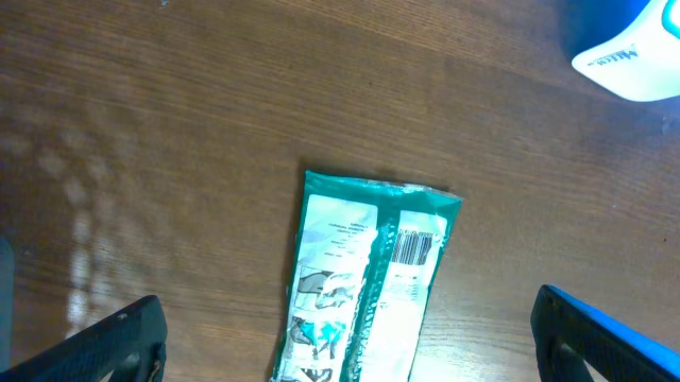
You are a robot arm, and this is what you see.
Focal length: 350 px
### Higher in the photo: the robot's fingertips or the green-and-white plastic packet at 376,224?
The green-and-white plastic packet at 376,224.

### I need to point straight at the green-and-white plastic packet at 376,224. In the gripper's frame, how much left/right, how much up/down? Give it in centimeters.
Right 3.0 centimeters, then down 8.3 centimeters.

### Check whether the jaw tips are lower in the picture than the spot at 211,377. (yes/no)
No.

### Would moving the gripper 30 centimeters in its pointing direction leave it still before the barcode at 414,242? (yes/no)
No.

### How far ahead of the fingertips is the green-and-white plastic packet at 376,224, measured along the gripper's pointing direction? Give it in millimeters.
Approximately 184 millimeters.

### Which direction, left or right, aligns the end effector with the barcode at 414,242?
Right.

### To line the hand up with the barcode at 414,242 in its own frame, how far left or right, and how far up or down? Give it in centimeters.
Right 6.5 centimeters, then down 10.2 centimeters.

